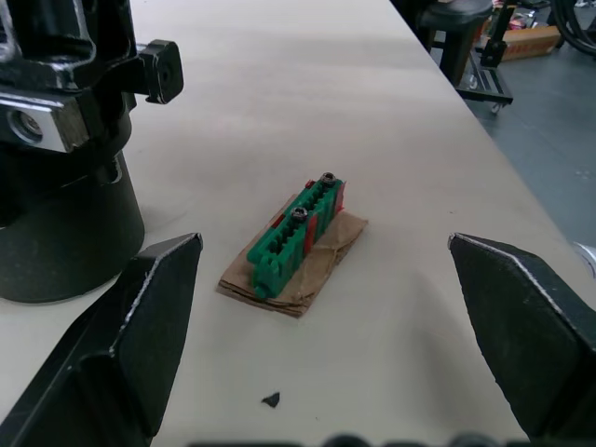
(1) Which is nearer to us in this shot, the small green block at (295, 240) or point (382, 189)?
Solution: small green block at (295, 240)
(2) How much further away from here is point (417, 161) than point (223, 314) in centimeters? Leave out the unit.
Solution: 6.8
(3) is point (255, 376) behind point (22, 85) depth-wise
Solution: Yes
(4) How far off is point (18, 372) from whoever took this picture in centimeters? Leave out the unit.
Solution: 8.8
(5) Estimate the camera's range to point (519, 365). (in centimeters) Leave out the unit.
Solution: 6.9
